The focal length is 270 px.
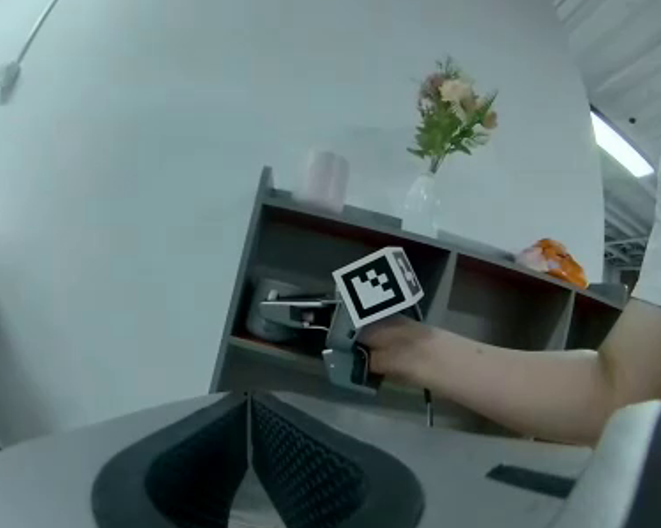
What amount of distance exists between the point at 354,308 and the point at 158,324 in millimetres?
438

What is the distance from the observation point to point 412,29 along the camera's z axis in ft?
2.009

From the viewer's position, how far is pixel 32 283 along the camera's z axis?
16.58 inches

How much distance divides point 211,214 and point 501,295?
2.151ft

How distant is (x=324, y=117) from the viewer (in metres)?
0.556

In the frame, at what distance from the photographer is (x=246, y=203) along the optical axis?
0.520 meters

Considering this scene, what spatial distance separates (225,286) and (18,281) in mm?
630

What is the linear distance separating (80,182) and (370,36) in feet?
2.793

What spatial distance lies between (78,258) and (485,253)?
37.00 inches

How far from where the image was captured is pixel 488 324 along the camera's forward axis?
0.577 m

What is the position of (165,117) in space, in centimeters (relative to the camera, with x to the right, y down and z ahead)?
(-37.6, -35.9, 50.1)

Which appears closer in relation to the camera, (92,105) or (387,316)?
(387,316)

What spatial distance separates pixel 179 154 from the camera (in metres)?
0.503

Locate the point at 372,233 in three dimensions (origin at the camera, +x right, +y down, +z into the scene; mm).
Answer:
(69, -49, 450)

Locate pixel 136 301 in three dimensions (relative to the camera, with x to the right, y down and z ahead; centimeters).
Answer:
(-41.3, 8.7, 47.5)

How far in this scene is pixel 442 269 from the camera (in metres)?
0.447

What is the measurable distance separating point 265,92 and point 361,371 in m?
0.598

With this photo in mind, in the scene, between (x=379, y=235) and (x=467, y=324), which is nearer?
(x=379, y=235)

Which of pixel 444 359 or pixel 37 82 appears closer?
pixel 444 359

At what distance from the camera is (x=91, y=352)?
44.8cm

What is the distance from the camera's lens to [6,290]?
0.398 metres
